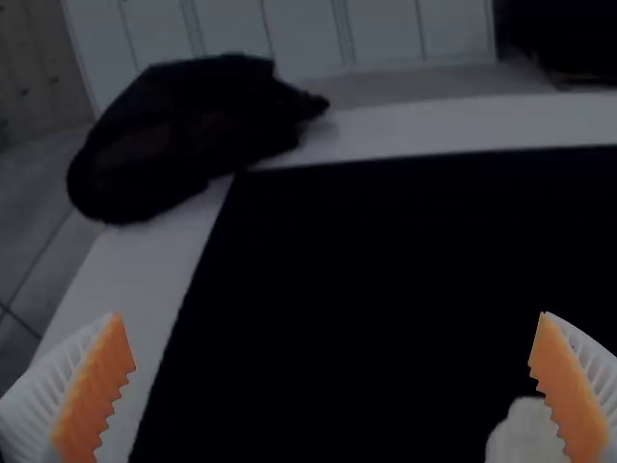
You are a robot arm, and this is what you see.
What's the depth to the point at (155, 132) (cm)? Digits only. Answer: 71.8
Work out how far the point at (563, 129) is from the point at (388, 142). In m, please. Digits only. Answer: 0.312
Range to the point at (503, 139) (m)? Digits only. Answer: 0.821
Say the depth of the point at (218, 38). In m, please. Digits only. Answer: 3.327
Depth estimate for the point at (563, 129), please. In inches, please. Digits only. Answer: 32.7
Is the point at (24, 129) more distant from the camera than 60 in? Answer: Yes.
